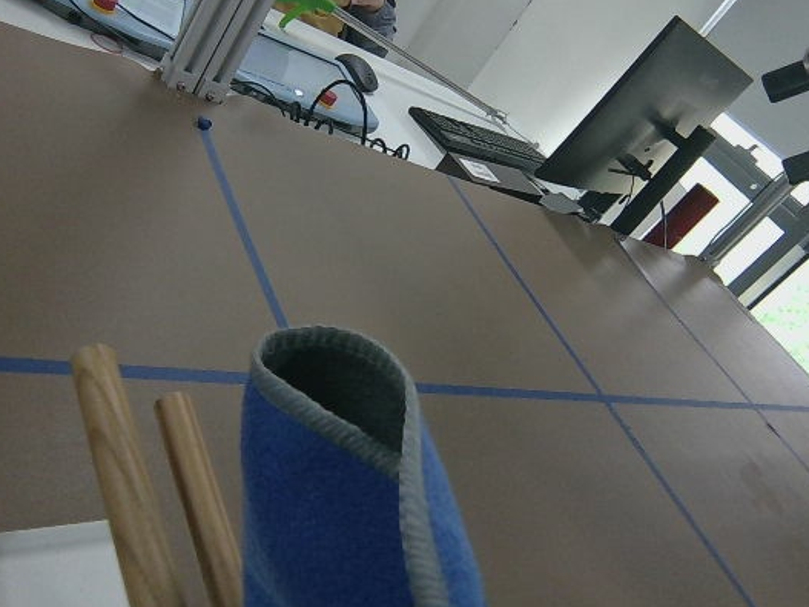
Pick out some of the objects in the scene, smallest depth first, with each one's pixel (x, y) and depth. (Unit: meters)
1. black computer monitor: [680, 82], 1.187 m
2. black computer mouse: [358, 69], 1.421 m
3. black keyboard: [452, 135], 1.454 m

